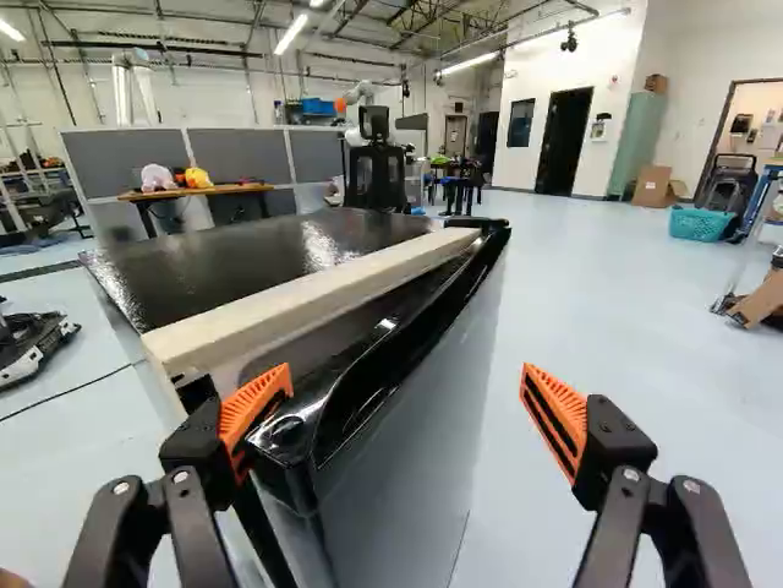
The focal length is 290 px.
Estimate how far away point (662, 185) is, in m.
5.08
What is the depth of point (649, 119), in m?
5.29
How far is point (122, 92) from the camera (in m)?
2.39
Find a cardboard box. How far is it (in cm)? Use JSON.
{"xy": [653, 192], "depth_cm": 518.5}
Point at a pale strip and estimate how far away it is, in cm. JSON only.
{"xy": [259, 321], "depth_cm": 20.2}
